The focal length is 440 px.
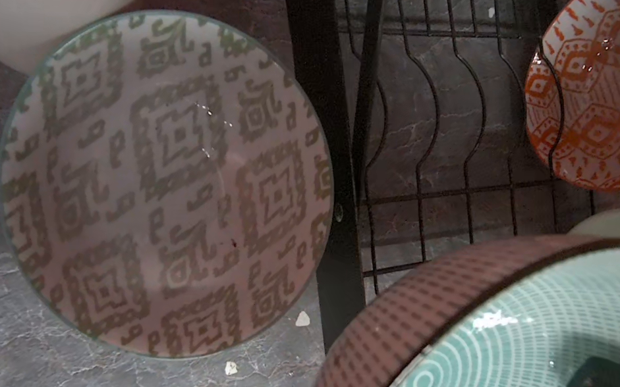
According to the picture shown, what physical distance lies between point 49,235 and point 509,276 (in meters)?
0.16

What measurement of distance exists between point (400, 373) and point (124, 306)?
143 mm

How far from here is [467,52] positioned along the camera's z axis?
320 mm

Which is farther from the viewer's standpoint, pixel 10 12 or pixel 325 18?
pixel 325 18

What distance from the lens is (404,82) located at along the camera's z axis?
11.71 inches

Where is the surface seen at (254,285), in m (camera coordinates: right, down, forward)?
(-0.025, 0.039, 0.194)

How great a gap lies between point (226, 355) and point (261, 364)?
0.02m

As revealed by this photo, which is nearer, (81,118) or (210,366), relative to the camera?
(81,118)

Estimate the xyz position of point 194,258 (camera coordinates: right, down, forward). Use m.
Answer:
(-0.055, 0.030, 0.206)

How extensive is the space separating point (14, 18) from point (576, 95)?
1.081 ft

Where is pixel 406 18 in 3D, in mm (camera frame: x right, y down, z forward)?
(60, -101, 301)

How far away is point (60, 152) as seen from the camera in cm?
17.4

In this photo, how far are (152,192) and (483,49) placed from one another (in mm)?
244

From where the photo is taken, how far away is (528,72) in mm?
319

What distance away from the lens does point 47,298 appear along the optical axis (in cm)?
14.9

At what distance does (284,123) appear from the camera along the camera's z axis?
190 millimetres

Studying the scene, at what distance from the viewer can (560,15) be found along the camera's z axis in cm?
30.1

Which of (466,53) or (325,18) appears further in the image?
(466,53)

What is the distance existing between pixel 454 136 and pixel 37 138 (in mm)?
244

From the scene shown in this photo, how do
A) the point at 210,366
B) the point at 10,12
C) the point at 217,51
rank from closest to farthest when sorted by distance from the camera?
the point at 10,12
the point at 217,51
the point at 210,366

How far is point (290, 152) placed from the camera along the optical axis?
7.70 inches

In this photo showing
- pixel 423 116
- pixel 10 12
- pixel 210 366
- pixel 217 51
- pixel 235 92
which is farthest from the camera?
pixel 423 116

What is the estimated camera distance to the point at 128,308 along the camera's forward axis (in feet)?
0.58
